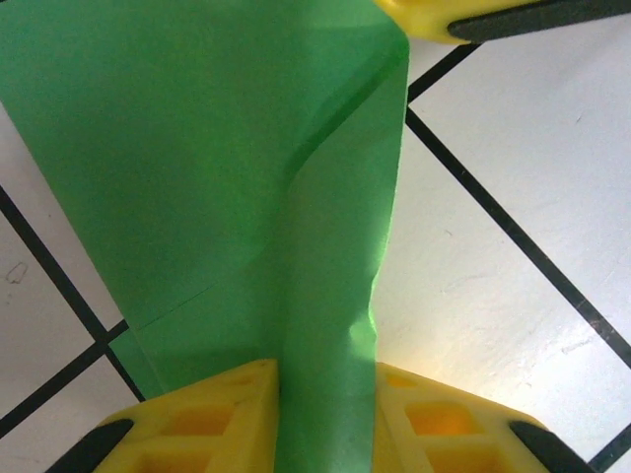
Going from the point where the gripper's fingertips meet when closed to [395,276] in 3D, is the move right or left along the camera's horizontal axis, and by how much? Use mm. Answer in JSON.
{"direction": "right", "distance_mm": 20}

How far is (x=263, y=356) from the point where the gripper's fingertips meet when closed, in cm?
1.5

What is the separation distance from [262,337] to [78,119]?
0.252ft

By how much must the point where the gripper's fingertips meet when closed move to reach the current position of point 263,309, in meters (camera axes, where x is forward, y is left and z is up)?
(0.005, 0.014, 0.016)

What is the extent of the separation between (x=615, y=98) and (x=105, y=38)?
0.141 m

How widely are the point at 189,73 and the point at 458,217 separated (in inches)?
3.21

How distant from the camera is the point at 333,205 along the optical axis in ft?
0.306

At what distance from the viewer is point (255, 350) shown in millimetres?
98

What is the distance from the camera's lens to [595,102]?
0.105m

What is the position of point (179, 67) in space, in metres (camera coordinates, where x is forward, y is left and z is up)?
(0.105, 0.036, 0.046)

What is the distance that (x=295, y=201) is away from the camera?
3.90 inches

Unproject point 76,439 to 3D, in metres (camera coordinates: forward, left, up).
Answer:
(0.098, 0.060, -0.051)

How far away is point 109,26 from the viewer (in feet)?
0.349

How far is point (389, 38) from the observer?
102mm

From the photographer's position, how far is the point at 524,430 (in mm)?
62

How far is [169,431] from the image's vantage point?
0.065 meters

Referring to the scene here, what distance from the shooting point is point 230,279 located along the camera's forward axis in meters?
0.099

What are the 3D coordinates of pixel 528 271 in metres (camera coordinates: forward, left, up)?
(0.100, -0.056, -0.008)

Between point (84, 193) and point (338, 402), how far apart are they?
8.5 cm
